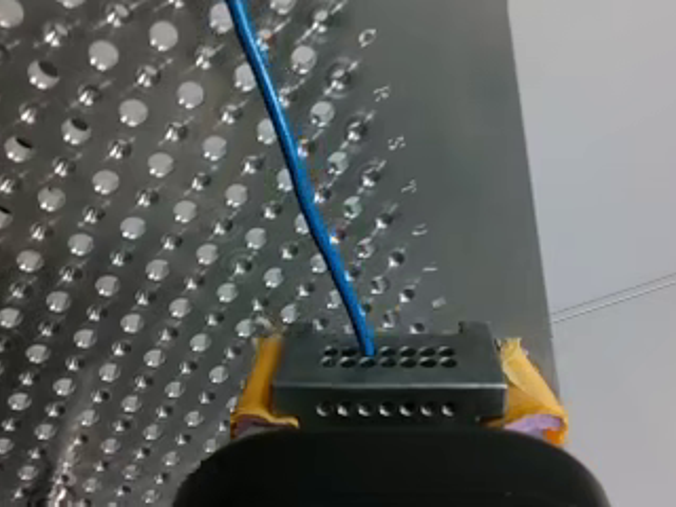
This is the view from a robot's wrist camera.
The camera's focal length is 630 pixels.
what depth is the black perforated block seen at (391, 391) at

11 cm.

what depth is point (476, 102) at

23 cm.

what depth is point (87, 79) at

21 cm.

what depth is point (603, 364) at

104 cm.

